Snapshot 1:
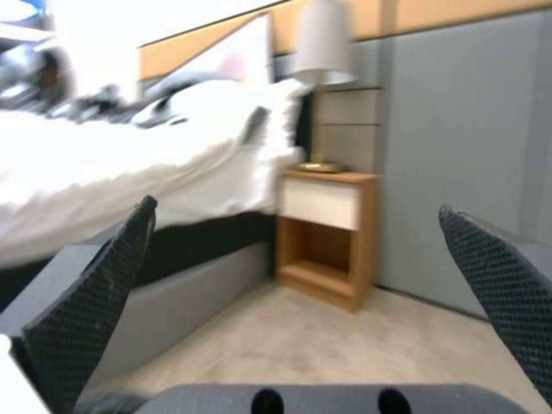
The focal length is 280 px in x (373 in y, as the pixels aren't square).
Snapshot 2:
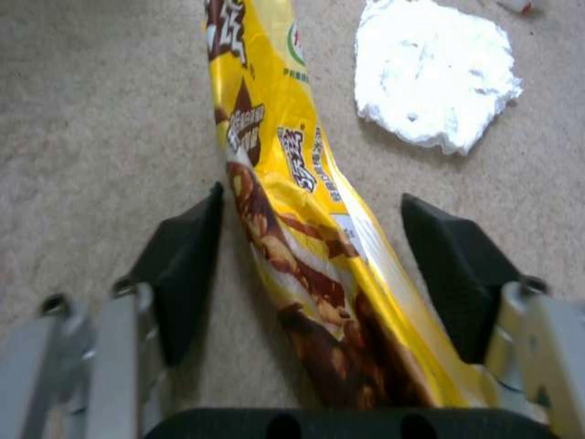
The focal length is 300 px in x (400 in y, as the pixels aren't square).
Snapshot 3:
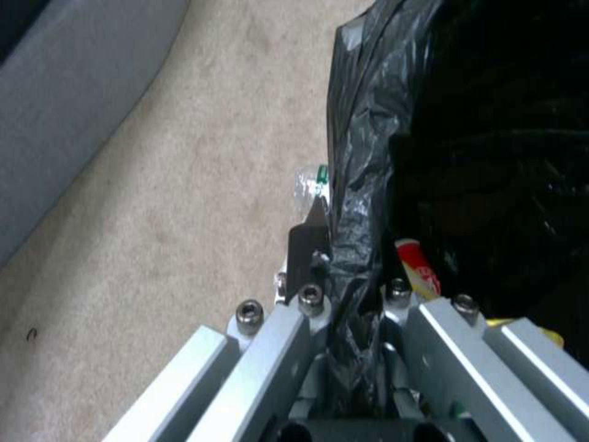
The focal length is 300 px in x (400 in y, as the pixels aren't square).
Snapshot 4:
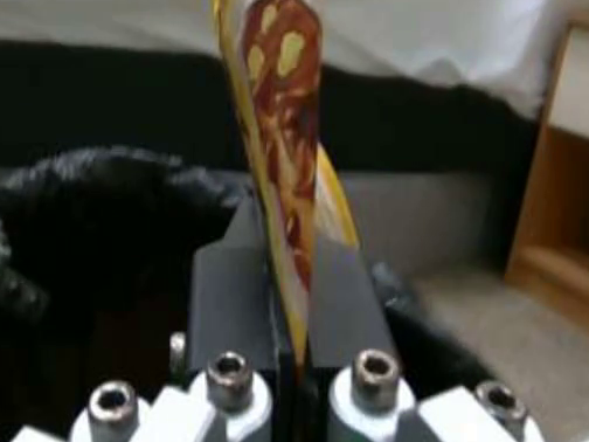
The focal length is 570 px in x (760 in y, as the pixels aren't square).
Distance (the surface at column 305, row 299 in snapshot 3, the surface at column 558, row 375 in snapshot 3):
0.066 meters
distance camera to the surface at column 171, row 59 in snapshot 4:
0.777 meters
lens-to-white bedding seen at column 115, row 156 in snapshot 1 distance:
0.730 meters
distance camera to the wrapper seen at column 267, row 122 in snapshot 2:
0.127 meters
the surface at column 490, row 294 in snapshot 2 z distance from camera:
0.080 meters
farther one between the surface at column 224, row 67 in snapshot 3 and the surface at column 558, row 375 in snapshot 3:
the surface at column 224, row 67 in snapshot 3
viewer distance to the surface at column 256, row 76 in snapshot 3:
0.617 meters
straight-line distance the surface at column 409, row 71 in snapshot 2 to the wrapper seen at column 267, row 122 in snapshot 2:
0.119 meters
